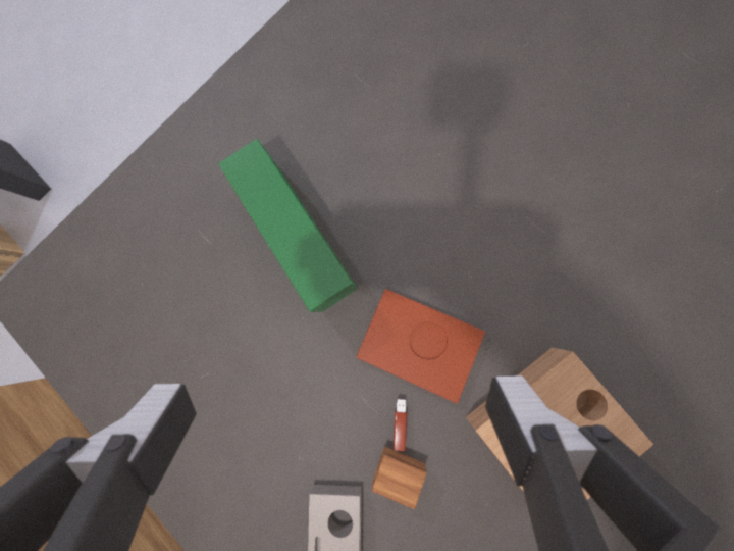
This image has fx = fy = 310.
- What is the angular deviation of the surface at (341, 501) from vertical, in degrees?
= 89
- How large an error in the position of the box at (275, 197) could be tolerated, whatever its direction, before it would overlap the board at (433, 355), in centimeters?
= 2.8
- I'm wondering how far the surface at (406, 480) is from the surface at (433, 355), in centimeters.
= 11.7
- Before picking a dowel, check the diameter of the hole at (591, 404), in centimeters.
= 2.7
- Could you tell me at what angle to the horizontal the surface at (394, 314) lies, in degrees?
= 0
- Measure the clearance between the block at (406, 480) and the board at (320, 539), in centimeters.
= 1.3
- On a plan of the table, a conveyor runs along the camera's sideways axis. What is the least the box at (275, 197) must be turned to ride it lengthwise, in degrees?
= 57
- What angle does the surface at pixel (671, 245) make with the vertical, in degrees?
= 90
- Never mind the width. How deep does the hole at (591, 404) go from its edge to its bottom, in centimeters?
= 3.0
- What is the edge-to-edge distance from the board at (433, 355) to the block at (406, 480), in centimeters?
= 6.7
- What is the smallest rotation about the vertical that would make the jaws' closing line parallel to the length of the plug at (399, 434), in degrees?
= 85
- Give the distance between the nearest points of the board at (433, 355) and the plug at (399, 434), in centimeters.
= 1.8
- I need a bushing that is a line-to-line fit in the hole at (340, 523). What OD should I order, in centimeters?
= 2.4
